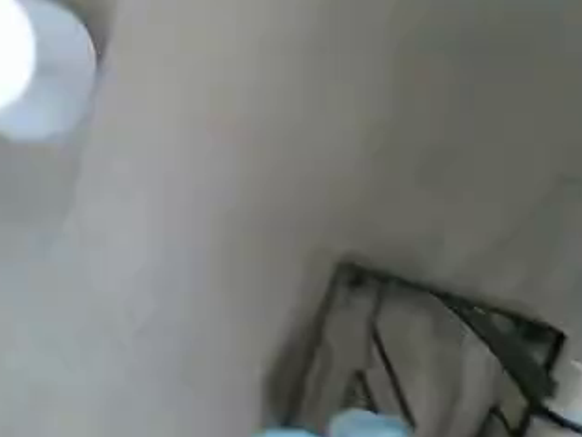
Prompt: Find the distance between pixel [376, 36] and the camera.
Response: Roughly 39.6 cm.

Prompt: distance camera pixel [6, 28]
Response: Depth: 30.6 cm.

Prompt: Can you measure pixel [452, 274] to pixel [6, 28]?
Response: Close to 26.1 cm.

